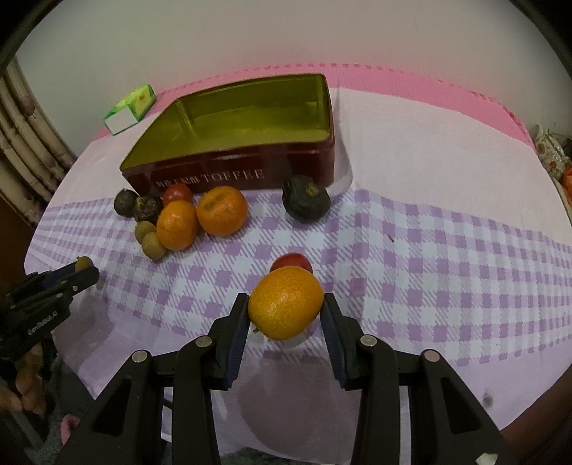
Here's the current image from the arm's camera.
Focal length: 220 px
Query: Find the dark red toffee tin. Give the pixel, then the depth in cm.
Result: 232,175, 19.2 cm
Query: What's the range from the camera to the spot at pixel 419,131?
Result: Estimated at 22.6 cm.
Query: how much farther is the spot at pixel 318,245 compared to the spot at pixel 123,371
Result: by 11.9 cm
